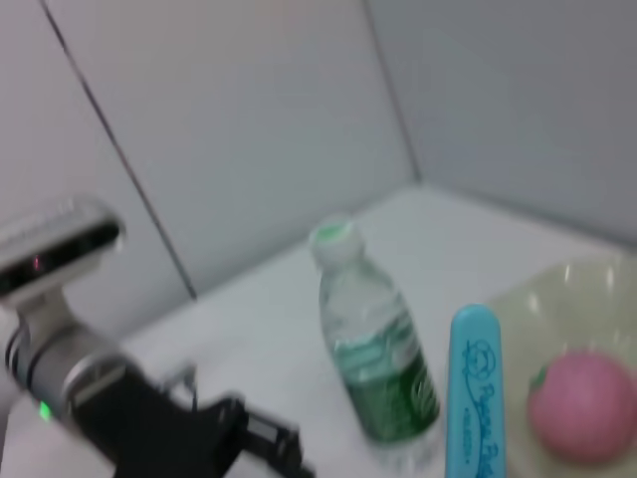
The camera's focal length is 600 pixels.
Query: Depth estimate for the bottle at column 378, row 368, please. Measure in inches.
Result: The depth is 15.2 in.
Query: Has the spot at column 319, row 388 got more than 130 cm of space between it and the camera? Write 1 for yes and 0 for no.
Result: 0
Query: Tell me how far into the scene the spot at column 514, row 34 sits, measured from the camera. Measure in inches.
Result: Somewhere near 22.5 in.
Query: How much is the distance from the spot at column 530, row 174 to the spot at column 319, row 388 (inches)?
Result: ~12.7 in
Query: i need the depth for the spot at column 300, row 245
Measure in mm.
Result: Depth: 827 mm.
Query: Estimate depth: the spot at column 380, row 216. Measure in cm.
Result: Somewhere near 81.6 cm.
